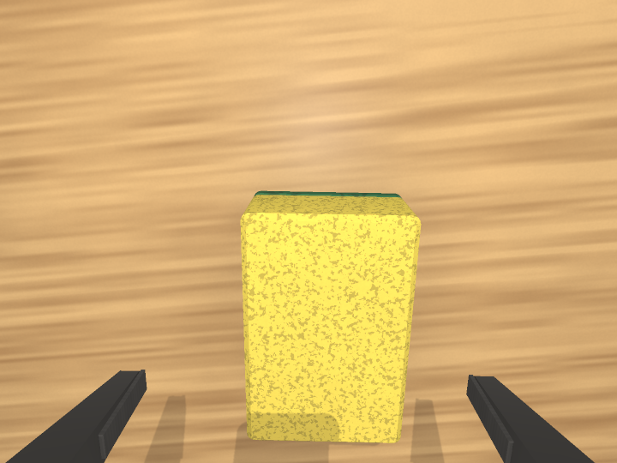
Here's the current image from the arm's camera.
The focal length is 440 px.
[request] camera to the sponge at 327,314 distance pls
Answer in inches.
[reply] Around 5.9 inches
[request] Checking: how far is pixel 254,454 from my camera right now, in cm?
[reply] Around 21.2 centimeters
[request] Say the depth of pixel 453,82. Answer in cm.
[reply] Around 16.0 centimeters
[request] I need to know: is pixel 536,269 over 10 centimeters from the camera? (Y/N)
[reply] Y
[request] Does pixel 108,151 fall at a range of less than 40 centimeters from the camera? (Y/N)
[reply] Y
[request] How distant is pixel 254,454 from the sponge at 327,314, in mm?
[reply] Around 106 millimeters
